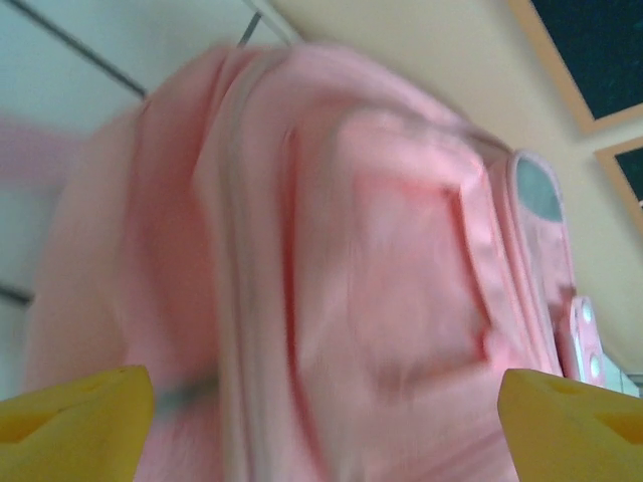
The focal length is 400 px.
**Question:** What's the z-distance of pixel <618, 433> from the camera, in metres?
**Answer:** 0.066

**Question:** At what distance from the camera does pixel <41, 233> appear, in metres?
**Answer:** 0.143

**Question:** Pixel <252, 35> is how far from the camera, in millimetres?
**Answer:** 231

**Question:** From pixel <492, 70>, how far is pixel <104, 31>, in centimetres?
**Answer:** 23.7

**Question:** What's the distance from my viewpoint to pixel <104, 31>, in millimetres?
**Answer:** 172

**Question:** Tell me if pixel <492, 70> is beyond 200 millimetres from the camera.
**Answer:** Yes.

